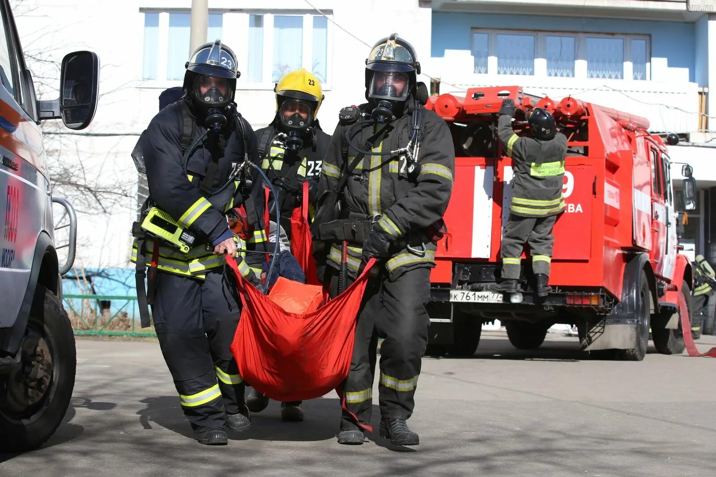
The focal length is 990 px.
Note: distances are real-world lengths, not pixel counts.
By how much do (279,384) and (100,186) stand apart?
14.7m

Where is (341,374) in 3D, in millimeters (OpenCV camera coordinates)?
(-86, 718, 5227)

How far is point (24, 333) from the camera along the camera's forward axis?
4.71 metres

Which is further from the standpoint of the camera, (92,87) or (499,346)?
(499,346)

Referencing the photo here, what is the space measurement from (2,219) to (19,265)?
0.36 m

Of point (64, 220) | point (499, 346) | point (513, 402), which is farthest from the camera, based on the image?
point (64, 220)

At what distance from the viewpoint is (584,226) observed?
10477 millimetres

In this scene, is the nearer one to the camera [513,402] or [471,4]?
[513,402]

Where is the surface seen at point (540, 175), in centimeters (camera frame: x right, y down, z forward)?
(190, -66, 1029)

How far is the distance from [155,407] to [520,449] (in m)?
2.68

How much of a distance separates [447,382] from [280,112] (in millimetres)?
3391

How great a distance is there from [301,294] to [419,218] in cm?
78

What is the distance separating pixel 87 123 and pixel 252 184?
1.00 m

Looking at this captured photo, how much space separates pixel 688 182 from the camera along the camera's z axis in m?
13.4

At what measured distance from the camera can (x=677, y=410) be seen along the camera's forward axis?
736 centimetres

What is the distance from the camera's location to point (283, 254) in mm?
6117

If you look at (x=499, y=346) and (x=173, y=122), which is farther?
(x=499, y=346)

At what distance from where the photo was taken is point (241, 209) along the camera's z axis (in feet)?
18.9

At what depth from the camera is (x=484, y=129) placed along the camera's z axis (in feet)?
36.8

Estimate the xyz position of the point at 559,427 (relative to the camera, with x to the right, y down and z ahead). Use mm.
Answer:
(1296, 1214, 6359)

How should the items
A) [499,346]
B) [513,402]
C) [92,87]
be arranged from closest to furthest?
[92,87] < [513,402] < [499,346]

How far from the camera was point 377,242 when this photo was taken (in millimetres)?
5305

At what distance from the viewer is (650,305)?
1224 centimetres
